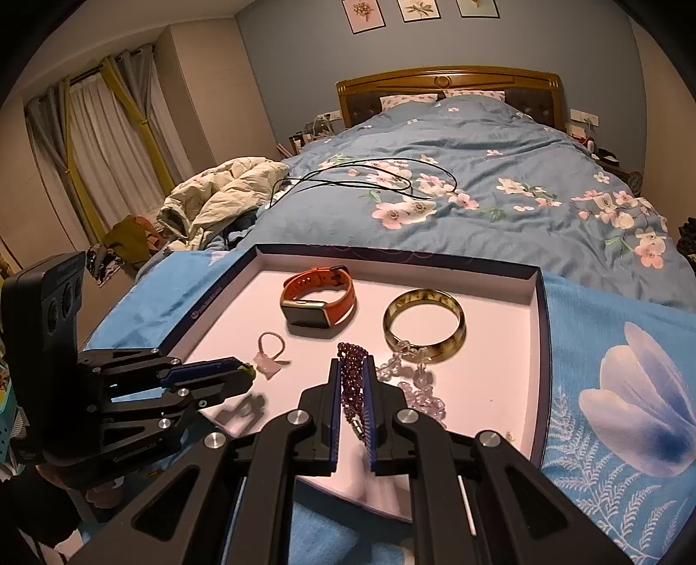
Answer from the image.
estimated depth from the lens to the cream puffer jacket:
76 cm
